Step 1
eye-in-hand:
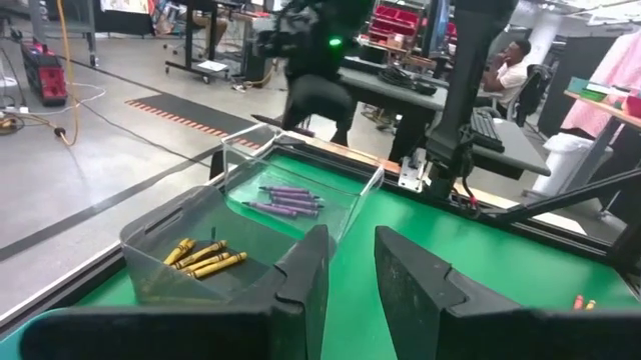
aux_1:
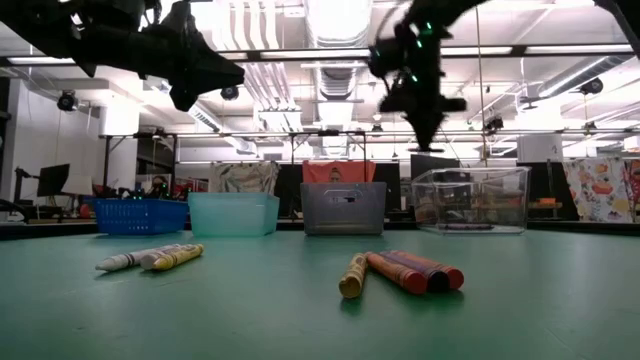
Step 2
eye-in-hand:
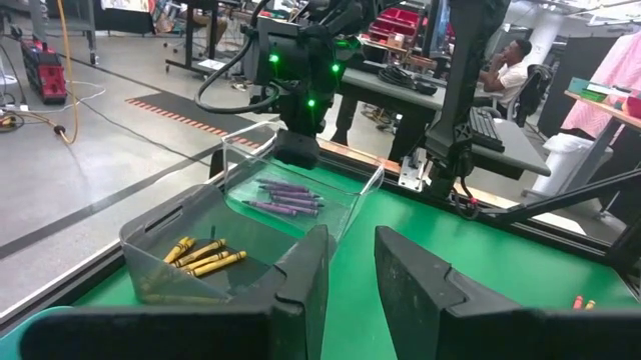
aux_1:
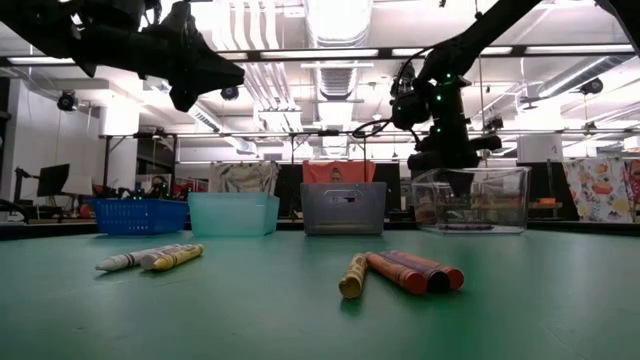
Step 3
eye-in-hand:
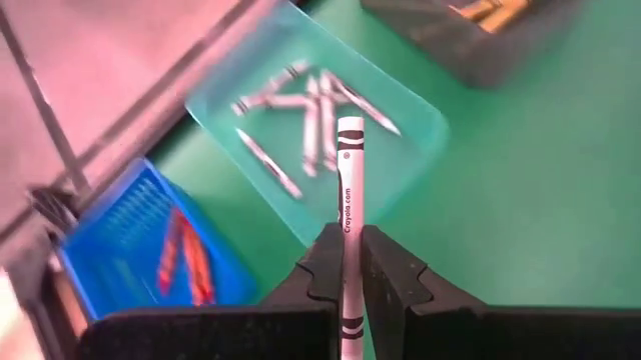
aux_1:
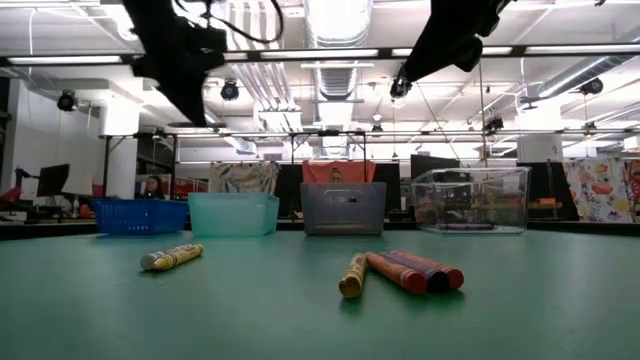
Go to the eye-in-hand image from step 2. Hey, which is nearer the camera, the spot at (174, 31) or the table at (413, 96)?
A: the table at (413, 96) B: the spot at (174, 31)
A
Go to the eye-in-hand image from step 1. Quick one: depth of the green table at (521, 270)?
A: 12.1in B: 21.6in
B
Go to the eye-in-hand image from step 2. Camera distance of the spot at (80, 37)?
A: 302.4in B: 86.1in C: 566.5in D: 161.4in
D
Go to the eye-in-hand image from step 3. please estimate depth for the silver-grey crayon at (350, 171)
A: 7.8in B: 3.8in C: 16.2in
B
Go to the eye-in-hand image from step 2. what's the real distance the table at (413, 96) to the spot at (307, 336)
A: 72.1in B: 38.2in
B
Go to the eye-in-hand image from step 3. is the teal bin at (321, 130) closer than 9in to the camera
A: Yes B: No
B
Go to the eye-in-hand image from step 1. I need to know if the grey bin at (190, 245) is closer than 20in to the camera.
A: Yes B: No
A
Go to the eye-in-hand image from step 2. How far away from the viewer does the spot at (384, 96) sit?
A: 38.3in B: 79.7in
A
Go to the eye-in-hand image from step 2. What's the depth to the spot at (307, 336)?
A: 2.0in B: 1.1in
A
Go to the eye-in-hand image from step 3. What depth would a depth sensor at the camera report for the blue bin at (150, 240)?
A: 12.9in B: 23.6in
A
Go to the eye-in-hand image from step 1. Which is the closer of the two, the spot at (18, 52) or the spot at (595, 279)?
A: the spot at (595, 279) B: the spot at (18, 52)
A
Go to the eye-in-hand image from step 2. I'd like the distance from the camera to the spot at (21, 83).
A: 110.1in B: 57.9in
A
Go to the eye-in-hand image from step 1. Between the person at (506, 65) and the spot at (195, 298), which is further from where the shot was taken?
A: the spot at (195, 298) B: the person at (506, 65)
B
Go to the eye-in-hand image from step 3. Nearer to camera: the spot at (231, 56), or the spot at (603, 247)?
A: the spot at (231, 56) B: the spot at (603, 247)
B
